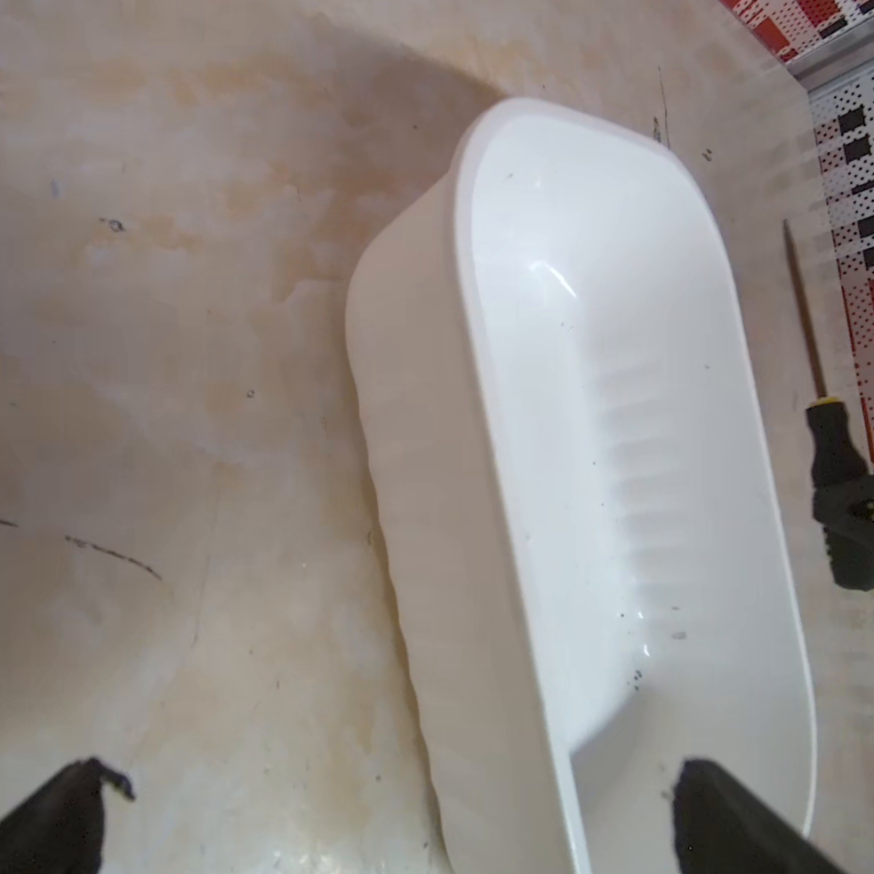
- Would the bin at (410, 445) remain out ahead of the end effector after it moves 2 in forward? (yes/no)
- yes
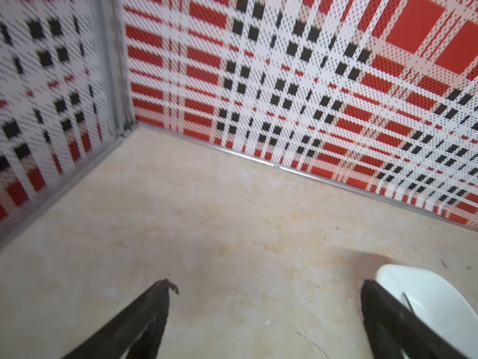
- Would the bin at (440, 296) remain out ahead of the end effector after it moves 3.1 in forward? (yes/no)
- yes
